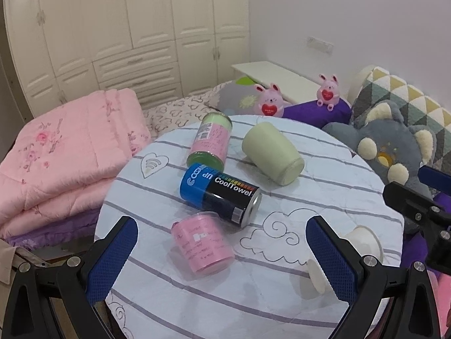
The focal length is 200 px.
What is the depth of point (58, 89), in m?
1.345
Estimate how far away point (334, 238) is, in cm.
8.0
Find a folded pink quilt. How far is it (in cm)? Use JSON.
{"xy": [62, 156], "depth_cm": 68.5}
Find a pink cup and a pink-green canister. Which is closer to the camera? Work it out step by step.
Pink cup: at (203, 245), depth ~ 21.8 cm
Pink-green canister: at (210, 143), depth ~ 34.5 cm
Depths: 21.8 < 34.5
Closer: pink cup
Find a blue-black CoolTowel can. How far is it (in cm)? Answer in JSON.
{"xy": [220, 194], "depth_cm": 27.3}
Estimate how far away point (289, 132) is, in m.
0.460
